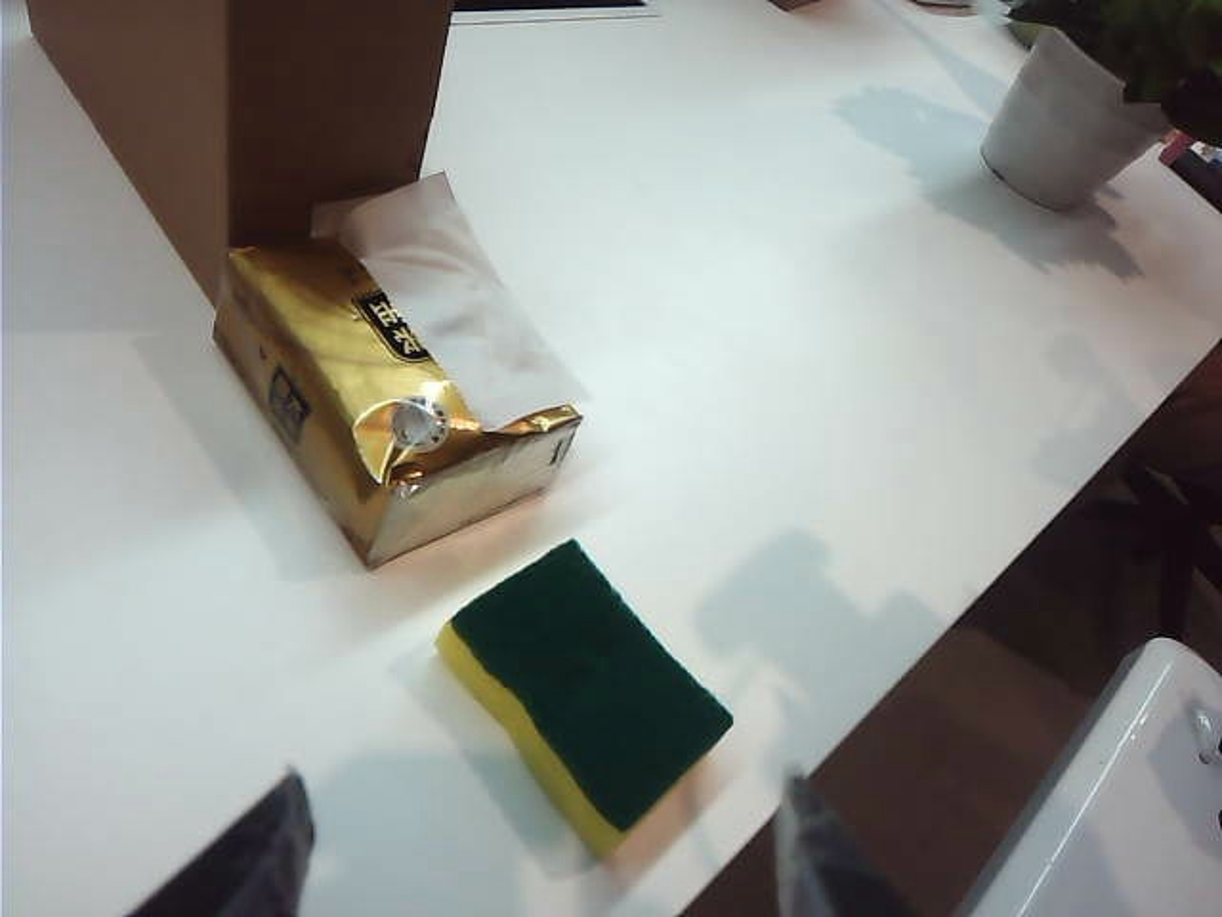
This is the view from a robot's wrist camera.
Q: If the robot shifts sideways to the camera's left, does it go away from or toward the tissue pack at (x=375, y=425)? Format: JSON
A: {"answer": "toward"}
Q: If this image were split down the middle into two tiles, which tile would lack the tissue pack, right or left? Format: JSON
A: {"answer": "right"}
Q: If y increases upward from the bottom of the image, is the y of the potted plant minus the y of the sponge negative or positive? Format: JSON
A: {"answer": "positive"}
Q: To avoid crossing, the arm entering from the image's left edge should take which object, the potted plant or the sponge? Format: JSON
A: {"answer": "the sponge"}
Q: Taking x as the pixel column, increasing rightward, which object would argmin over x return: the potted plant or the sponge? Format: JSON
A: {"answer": "the sponge"}
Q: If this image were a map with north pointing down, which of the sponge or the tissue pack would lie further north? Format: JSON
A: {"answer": "the sponge"}
